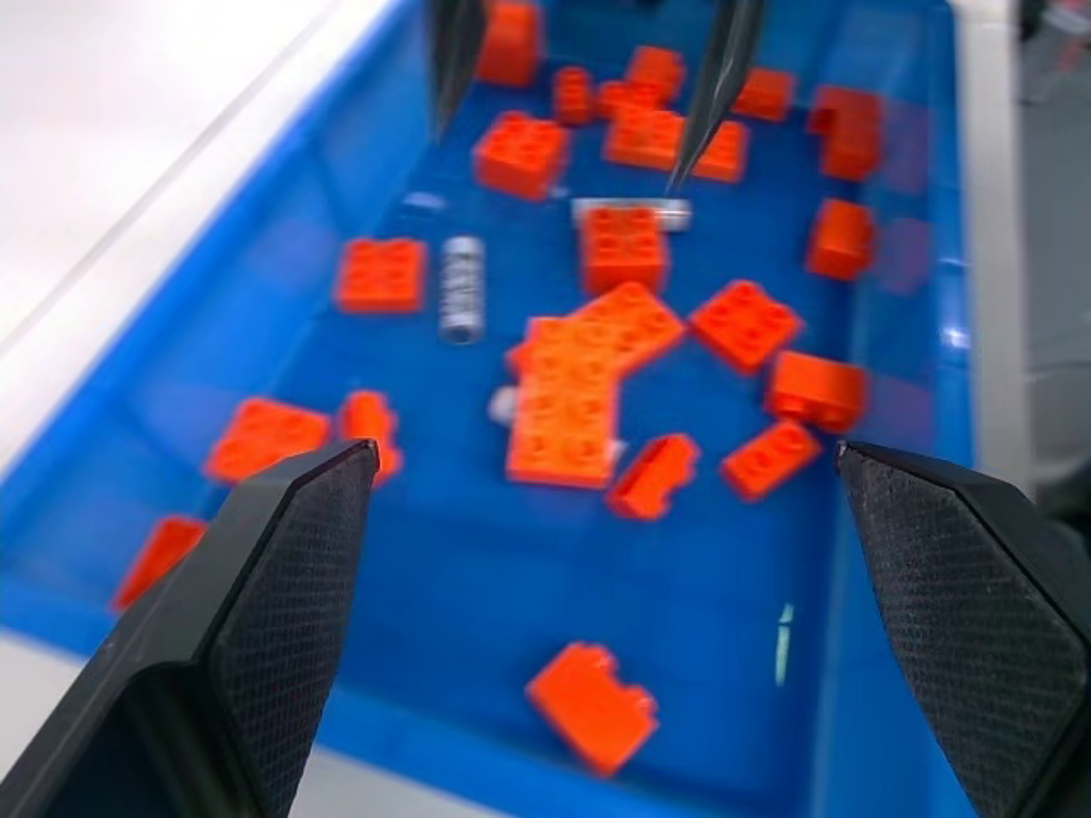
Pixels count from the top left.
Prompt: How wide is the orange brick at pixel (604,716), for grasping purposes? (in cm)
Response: Maybe 2 centimetres.

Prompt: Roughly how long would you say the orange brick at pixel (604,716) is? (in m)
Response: Estimated 0.03 metres.

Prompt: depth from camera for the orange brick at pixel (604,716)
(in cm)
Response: I'd estimate 18 centimetres.

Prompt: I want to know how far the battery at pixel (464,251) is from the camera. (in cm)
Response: 27 centimetres from the camera.

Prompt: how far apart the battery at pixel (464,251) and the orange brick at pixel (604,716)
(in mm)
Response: 176 millimetres

